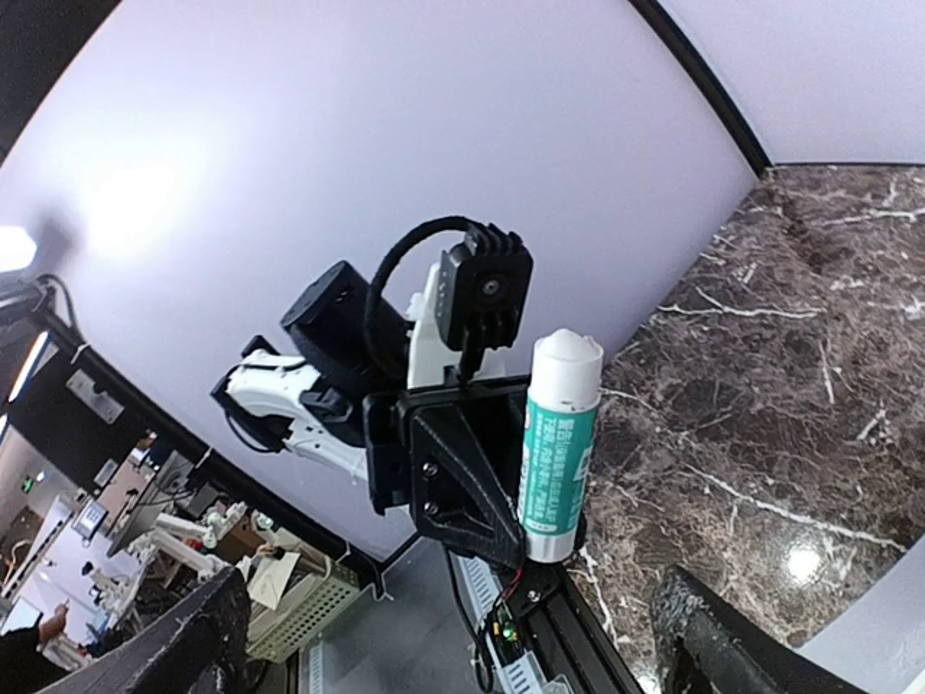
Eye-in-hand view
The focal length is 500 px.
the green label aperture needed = 2.2 cm
